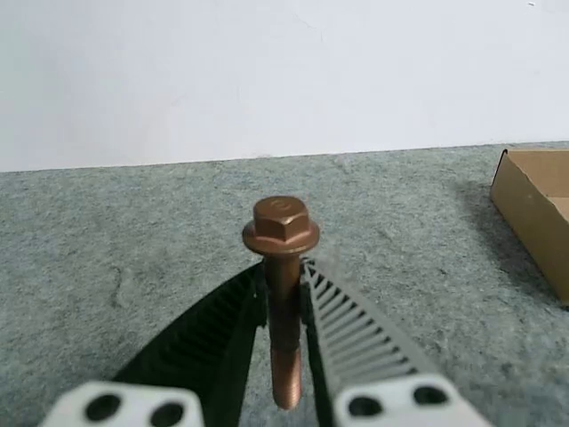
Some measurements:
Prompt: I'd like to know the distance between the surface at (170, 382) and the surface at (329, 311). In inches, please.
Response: 1.7 inches

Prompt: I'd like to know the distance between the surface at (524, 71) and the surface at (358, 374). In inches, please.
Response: 19.7 inches

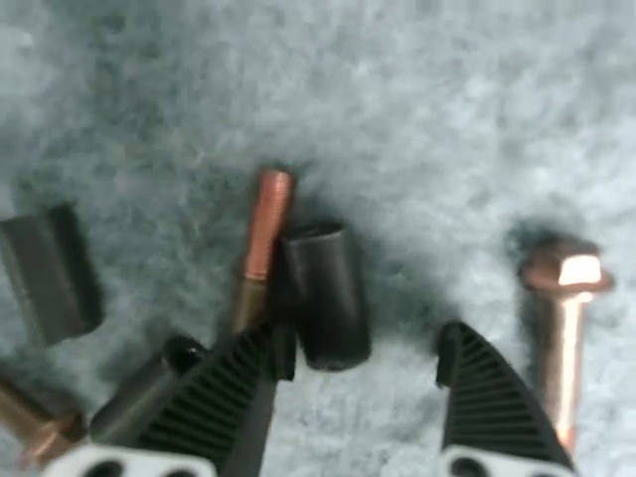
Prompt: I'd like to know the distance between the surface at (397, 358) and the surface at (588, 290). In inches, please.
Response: 1.9 inches

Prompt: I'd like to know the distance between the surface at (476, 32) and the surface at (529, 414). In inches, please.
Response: 3.1 inches

